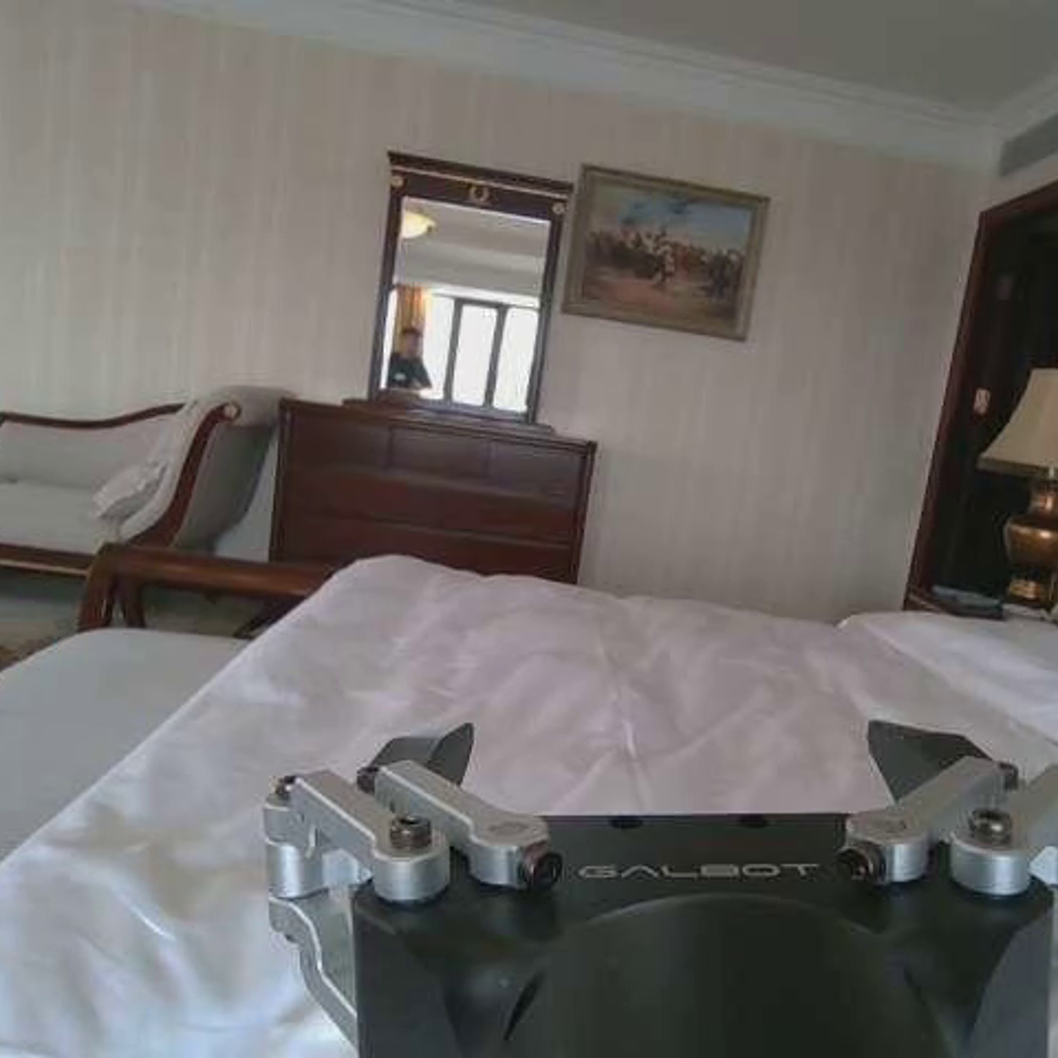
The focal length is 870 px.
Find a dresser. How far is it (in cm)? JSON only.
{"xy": [452, 490], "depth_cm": 329.9}
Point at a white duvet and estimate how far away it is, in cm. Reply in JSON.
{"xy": [120, 937], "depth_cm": 50.0}
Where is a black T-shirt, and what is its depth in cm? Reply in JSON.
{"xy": [408, 373], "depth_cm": 361.4}
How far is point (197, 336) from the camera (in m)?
3.522
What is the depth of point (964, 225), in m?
3.827
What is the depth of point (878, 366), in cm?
387.9
